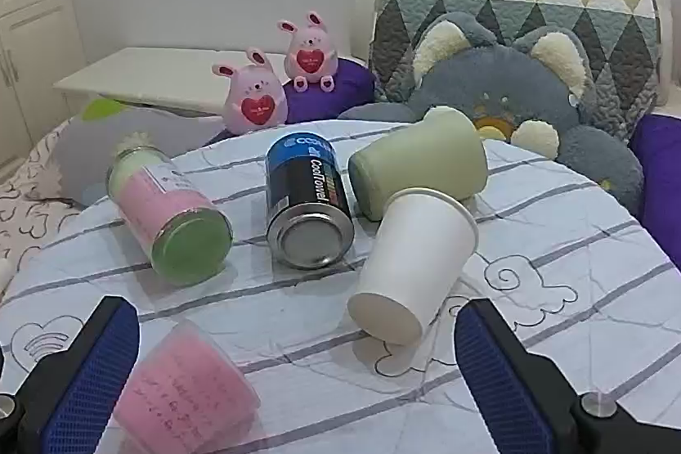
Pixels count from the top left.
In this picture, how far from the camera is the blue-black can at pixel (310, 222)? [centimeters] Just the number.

36.8

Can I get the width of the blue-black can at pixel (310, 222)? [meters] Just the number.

0.061

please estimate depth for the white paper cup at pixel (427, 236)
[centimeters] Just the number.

31.9

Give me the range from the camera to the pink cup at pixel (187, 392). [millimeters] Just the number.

242

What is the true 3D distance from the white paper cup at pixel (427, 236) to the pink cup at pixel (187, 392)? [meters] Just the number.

0.178

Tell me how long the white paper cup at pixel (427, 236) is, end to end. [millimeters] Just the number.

107

